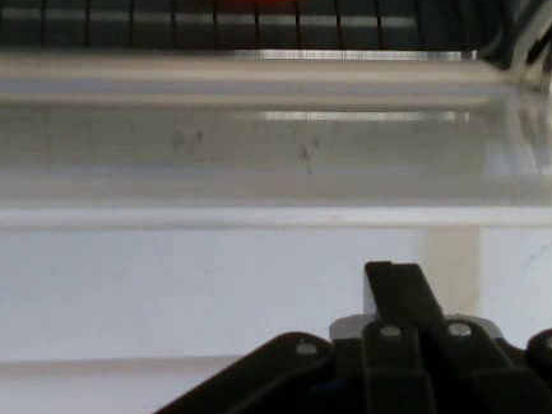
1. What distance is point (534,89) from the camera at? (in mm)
420
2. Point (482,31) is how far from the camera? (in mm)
422
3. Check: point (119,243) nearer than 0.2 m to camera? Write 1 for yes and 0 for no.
0
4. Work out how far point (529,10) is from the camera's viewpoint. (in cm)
37.5
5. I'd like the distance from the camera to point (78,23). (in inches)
17.3
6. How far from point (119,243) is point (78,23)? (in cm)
13.2
